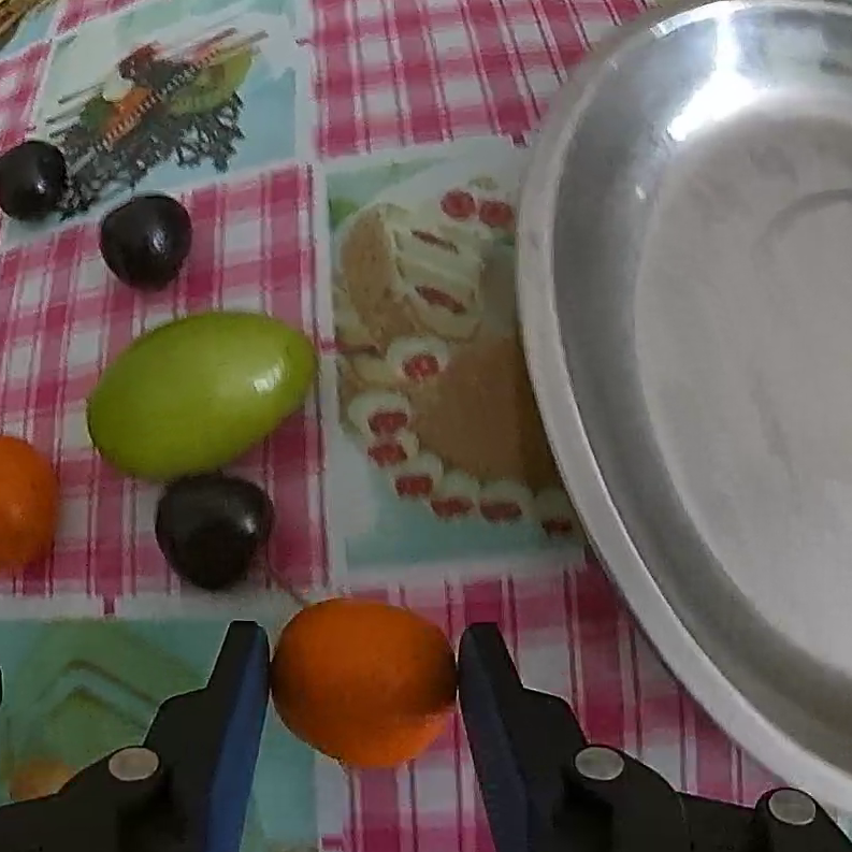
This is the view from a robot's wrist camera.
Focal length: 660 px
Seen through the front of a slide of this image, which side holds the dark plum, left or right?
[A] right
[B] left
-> B
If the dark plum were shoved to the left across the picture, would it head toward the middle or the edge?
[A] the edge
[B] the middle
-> A
